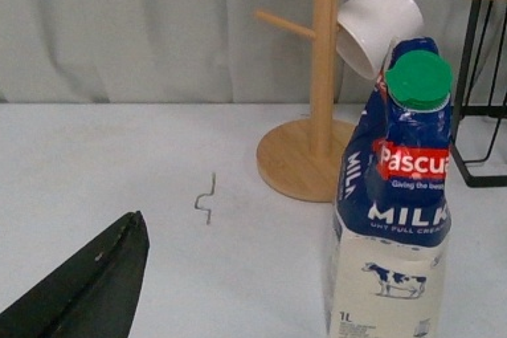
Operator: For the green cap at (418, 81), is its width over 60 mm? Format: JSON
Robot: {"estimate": false}
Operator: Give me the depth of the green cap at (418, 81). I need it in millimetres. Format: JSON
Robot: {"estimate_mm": 260}
